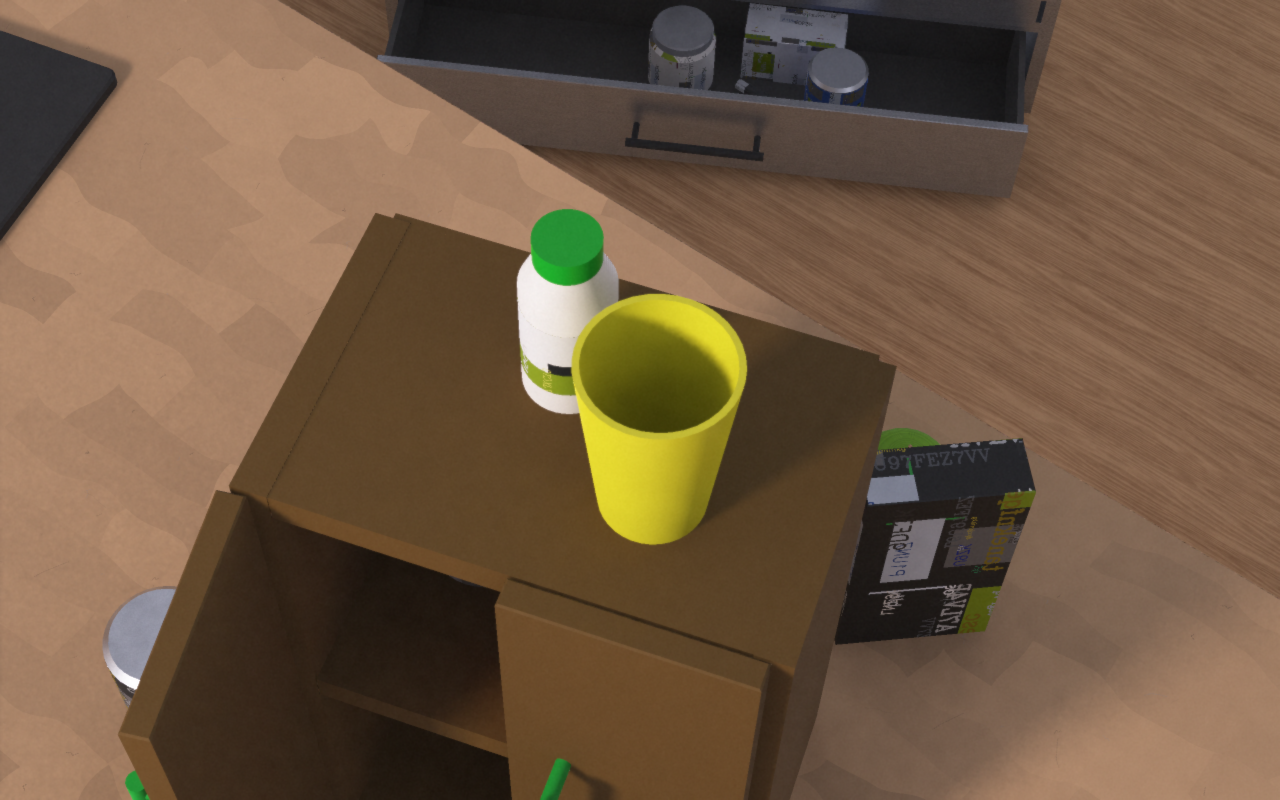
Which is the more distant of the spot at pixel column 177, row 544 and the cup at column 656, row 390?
The spot at pixel column 177, row 544 is the farther one.
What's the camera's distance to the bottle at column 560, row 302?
Roughly 0.83 meters.
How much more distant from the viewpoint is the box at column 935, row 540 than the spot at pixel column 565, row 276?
About 0.34 meters.
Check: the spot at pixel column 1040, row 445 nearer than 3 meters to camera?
yes
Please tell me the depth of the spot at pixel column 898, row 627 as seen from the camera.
Roughly 1.25 meters from the viewpoint.
